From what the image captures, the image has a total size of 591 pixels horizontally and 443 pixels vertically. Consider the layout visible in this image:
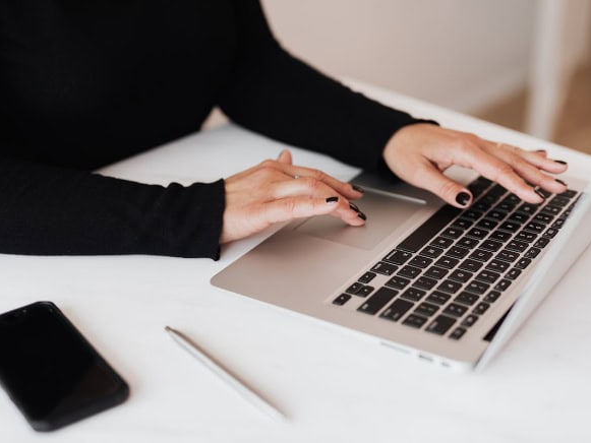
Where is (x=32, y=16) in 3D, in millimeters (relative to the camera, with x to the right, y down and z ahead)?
(-306, -238, 968)

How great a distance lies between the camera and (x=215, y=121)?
84.6 inches

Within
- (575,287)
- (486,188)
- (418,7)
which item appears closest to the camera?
(575,287)

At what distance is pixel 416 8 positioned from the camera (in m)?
2.60

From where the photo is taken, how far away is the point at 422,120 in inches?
41.8

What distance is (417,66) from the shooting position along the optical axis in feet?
8.88

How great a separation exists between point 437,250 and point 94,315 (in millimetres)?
335

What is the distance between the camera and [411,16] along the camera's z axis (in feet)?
8.52

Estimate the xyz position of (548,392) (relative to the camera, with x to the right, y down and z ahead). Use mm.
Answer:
(195, 132, 650)

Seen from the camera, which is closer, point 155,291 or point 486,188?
point 155,291

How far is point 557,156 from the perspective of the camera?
1056 millimetres

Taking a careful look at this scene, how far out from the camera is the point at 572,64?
3.27 metres

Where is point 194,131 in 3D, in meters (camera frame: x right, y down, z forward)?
(-0.14, -0.13, 1.20)

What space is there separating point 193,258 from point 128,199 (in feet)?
0.31

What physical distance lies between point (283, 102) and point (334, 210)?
355 millimetres

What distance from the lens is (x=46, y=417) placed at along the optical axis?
24.3 inches

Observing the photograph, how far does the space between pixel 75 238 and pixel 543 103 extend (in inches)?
79.3

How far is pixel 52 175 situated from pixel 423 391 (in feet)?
1.53

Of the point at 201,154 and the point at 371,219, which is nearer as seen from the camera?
the point at 371,219

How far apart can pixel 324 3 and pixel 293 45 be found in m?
0.16

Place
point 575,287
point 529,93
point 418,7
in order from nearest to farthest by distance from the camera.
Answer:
point 575,287
point 418,7
point 529,93

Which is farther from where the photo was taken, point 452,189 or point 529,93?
point 529,93

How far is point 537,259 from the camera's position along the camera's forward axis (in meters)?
0.81
